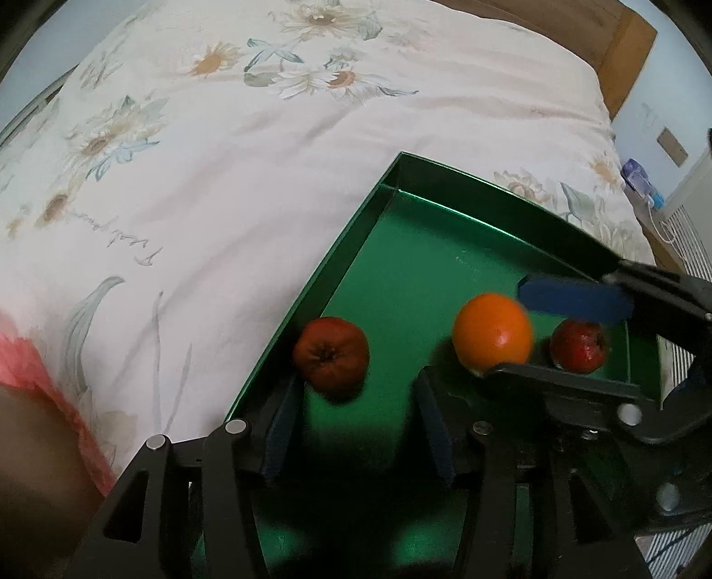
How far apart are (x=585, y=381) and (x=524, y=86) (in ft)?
1.44

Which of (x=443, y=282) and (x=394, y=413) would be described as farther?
(x=443, y=282)

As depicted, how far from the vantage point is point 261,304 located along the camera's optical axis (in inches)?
4.94

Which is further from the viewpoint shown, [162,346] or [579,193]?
[579,193]

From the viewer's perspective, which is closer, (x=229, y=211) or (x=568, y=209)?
(x=229, y=211)

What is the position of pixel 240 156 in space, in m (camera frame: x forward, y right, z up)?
(0.172, -0.081, 0.095)

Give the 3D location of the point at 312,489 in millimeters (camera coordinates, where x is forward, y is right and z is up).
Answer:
(92, -18, -81)

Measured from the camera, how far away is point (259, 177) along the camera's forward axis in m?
0.16

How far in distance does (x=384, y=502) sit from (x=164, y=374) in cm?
11.2

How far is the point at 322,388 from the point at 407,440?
4.5 centimetres

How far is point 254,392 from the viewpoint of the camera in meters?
0.09

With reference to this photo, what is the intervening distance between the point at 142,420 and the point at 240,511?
0.09 m

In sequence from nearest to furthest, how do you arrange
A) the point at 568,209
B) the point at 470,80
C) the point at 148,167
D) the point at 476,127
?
the point at 148,167 < the point at 568,209 < the point at 476,127 < the point at 470,80

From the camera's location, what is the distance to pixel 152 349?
0.349 feet

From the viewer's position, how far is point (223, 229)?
14.1 centimetres

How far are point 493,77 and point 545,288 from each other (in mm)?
373

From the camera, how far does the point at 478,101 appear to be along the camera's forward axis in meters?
0.26

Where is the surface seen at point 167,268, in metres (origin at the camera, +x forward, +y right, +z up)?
(0.125, -0.100, 0.012)

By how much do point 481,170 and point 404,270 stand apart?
0.13 m

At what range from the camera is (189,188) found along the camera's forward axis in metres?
0.15

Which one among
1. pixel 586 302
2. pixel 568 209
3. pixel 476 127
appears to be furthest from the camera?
pixel 476 127

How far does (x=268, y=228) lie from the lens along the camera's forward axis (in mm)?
146

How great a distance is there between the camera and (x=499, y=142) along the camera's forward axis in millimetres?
226
